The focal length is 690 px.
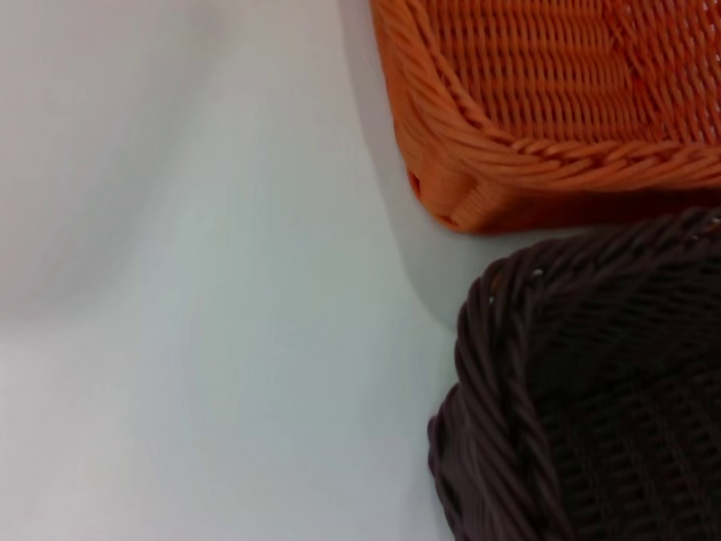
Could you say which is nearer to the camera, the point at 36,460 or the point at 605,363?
the point at 36,460

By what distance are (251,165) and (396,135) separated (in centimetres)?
6.7

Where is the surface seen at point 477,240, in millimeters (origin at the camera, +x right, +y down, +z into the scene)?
(51, -13, 301)

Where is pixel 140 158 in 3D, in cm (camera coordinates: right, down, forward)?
(-8.5, -4.3, 27.2)

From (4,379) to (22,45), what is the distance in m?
0.134

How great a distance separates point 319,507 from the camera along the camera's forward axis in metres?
0.240

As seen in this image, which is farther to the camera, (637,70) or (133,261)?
(637,70)

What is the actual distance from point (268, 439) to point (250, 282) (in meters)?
0.059

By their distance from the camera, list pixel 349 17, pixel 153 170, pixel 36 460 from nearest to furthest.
1. pixel 36 460
2. pixel 153 170
3. pixel 349 17

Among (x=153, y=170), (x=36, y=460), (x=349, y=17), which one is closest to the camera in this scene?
(x=36, y=460)

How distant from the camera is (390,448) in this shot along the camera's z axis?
0.255 m

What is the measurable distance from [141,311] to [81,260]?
0.028 m

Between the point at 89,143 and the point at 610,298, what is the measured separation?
0.648 feet

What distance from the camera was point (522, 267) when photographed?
0.190 metres

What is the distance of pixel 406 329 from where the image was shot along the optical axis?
0.903ft

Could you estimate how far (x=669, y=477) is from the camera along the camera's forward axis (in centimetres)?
27.1

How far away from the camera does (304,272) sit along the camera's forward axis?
0.272 meters

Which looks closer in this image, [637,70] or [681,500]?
[681,500]

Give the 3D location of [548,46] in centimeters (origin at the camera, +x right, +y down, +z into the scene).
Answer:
(9.3, -11.1, 34.6)

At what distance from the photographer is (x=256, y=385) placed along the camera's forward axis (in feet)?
0.820

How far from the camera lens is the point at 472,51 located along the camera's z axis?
330 millimetres

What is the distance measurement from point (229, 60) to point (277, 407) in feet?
0.501

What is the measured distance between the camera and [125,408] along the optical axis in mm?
235
